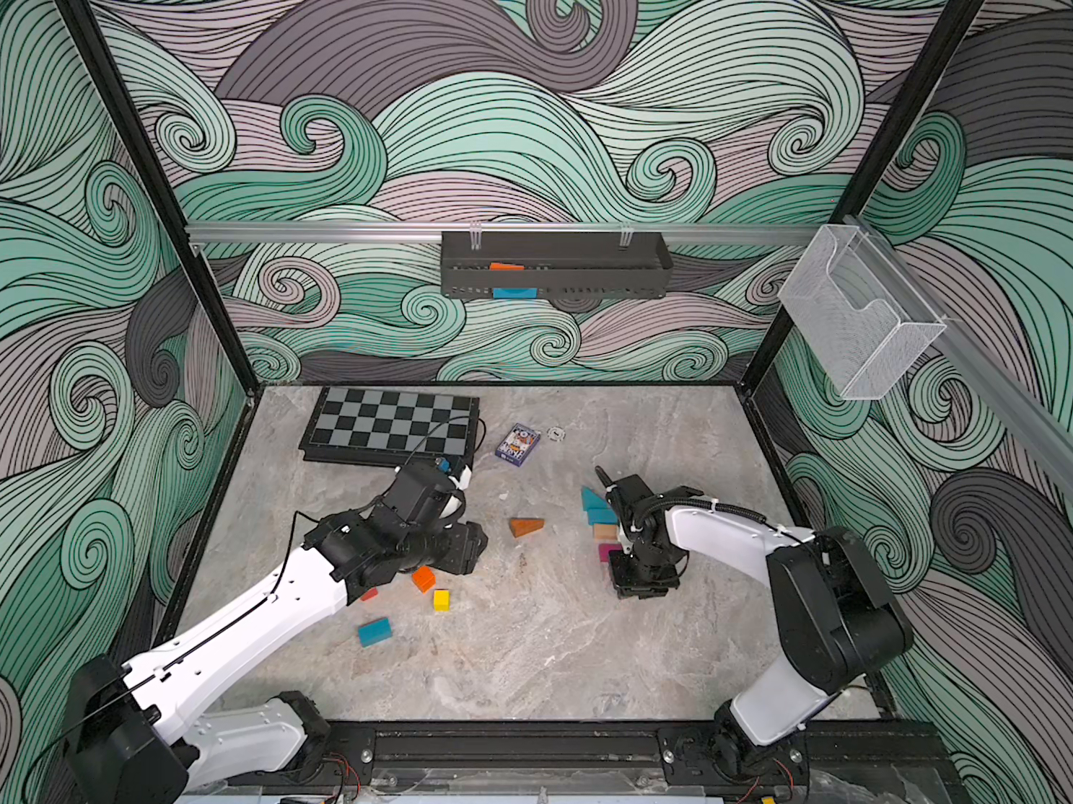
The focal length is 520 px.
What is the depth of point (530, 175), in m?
0.910
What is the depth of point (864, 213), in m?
0.914
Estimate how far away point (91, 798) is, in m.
0.409
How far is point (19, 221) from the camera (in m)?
0.647
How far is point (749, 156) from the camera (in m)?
0.888
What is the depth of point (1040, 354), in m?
0.635
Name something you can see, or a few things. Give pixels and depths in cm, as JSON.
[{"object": "teal small block", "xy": [378, 630], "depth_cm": 87.1}, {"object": "black grey chessboard", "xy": [351, 425], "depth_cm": 110.7}, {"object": "blue playing card box", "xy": [519, 445], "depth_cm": 109.7}, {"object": "black base rail", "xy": [856, 756], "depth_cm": 76.2}]
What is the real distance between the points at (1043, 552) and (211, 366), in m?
1.364
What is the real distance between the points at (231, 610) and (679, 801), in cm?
65.8
